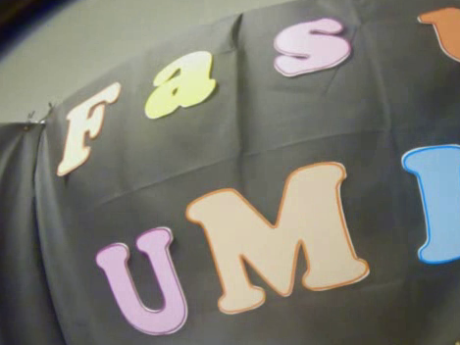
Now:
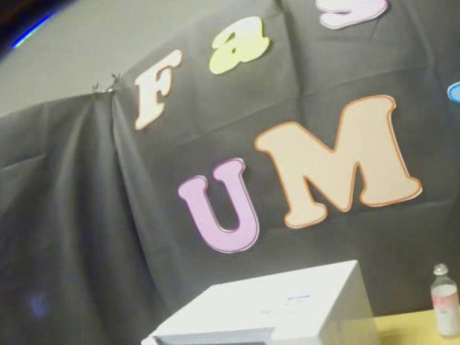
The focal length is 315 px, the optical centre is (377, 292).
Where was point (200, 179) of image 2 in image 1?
[121, 248]
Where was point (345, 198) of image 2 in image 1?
[286, 281]
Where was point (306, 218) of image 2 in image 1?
[242, 302]
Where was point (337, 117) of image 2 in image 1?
[282, 185]
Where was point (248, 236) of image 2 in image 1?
[175, 318]
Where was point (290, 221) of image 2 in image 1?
[224, 305]
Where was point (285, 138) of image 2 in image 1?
[221, 208]
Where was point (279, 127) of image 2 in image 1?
[214, 194]
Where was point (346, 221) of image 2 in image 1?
[285, 306]
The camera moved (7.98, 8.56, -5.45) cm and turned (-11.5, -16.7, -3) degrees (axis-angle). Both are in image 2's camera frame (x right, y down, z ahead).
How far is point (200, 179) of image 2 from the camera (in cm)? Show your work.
Match in image 1: (121, 248)
Lens distortion: too large to triangulate
Depth ~ 77.6 cm
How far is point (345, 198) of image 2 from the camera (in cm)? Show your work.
Match in image 1: (286, 281)
Lens distortion: too large to triangulate
Depth ~ 74.2 cm
